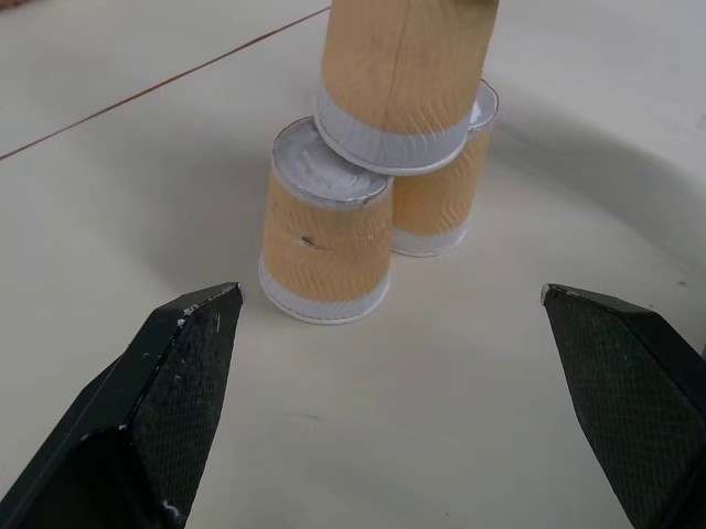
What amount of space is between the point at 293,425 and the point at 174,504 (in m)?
0.14

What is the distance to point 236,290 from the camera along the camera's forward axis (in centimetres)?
10.0

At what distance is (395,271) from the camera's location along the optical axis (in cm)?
25.8

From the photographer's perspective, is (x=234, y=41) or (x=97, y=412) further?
(x=234, y=41)

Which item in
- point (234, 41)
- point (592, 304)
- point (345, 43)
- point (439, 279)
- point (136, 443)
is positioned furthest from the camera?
point (234, 41)

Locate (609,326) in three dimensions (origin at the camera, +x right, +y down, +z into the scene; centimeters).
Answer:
(4.6, 1.1, 7.7)

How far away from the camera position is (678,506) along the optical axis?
6.1 centimetres

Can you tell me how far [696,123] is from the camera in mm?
381

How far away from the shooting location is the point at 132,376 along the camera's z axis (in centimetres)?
6.1

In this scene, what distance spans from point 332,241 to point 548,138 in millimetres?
244

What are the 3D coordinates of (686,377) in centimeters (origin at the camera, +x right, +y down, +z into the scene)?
(4.9, 1.6, 6.3)

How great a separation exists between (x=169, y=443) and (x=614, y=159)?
1.245 feet

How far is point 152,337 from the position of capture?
6.8 cm

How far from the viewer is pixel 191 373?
0.07 metres

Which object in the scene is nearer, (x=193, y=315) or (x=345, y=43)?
(x=193, y=315)

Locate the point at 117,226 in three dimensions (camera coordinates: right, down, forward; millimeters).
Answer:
(-137, -23, 250)

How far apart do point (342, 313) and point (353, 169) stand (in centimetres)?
8.0

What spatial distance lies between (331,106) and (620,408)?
5.75 inches

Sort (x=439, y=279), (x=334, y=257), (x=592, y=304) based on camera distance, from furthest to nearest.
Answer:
(x=439, y=279)
(x=334, y=257)
(x=592, y=304)

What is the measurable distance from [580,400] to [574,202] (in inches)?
10.17

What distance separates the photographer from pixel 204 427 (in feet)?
0.25

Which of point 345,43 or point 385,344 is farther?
point 385,344

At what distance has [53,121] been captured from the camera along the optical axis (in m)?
0.29
